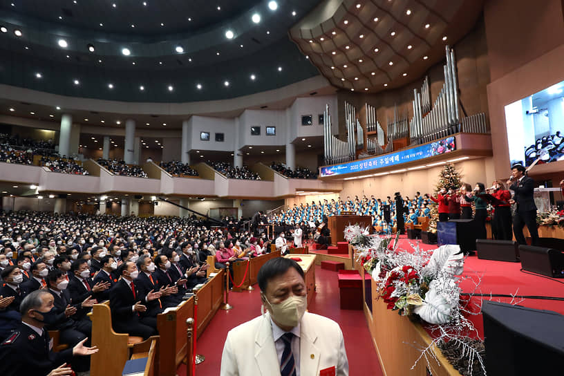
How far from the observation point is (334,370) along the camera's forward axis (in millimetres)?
1343

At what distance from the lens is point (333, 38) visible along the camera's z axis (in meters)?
15.5

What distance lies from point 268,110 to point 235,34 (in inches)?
265

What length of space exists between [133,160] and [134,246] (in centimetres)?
2072

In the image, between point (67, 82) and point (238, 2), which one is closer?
point (238, 2)

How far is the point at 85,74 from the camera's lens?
24.7 meters

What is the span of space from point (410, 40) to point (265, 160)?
18569mm

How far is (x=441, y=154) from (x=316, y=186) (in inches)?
413

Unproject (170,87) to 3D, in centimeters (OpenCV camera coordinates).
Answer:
(-1014, -913, 2617)

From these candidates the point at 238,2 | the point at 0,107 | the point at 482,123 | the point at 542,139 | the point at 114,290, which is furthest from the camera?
the point at 0,107

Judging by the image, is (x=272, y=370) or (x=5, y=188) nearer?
(x=272, y=370)

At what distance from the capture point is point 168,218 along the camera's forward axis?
77.5 feet

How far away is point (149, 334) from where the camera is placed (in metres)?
4.05

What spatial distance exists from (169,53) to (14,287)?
73.6 ft

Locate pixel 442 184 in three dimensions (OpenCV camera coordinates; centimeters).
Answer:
(548, -11, 982)

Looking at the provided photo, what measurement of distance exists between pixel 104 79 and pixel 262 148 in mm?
15042

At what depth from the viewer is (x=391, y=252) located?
327 cm

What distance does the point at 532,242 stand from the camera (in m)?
4.74

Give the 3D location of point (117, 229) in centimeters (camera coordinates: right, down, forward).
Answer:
(-893, 227, 1561)

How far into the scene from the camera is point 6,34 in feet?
66.3

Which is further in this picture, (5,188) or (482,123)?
(5,188)

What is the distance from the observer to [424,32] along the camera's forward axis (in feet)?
43.8

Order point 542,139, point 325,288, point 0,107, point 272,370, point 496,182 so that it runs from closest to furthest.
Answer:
point 272,370 < point 496,182 < point 325,288 < point 542,139 < point 0,107
